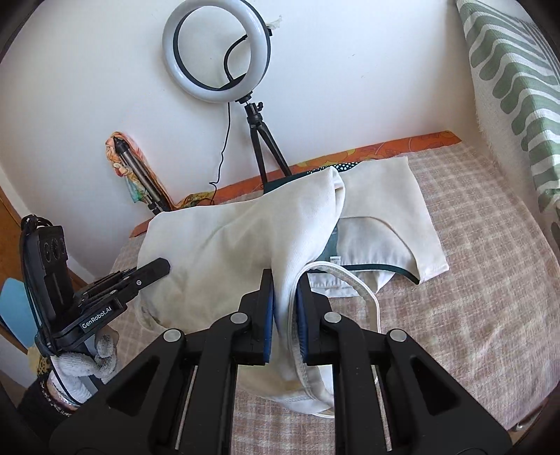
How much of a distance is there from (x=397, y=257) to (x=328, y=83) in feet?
1.261

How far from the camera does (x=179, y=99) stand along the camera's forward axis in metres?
0.425

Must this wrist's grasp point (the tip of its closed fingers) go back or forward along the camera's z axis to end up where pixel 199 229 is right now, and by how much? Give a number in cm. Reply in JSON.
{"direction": "forward", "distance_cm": 7.3}

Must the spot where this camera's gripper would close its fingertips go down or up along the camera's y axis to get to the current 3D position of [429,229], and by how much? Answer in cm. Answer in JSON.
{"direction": "up", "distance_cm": 2.4}

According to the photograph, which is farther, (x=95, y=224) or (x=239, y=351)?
(x=95, y=224)

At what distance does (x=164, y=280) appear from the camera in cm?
19.1

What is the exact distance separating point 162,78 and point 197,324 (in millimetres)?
527

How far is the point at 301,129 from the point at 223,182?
0.271 m

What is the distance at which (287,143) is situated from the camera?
51.4cm

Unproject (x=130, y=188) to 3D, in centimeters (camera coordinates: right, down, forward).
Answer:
(-45.4, -9.8, 53.7)

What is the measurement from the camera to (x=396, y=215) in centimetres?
25.6

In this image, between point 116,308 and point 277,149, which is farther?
point 277,149

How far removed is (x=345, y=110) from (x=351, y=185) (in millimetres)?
242

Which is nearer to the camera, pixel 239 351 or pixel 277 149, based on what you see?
pixel 239 351

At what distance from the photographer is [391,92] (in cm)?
39.1

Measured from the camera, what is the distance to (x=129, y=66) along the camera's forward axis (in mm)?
338

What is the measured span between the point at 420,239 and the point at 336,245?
0.113 m

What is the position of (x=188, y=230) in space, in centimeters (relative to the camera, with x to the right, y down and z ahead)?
(-9.3, 1.0, 20.5)

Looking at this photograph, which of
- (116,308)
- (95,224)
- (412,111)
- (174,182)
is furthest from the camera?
(95,224)

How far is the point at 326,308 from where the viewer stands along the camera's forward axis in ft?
0.276

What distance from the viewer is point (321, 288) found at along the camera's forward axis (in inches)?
10.80

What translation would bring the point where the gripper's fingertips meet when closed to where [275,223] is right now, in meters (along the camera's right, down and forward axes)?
(-0.004, -0.035, 0.001)

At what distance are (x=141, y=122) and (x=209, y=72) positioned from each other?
0.244m

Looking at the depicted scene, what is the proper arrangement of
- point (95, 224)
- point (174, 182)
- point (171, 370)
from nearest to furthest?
point (171, 370), point (174, 182), point (95, 224)

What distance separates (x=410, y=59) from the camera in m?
0.319

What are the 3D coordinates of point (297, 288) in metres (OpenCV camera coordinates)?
(0.008, 0.032, 0.099)

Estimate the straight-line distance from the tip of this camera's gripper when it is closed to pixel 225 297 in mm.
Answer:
58
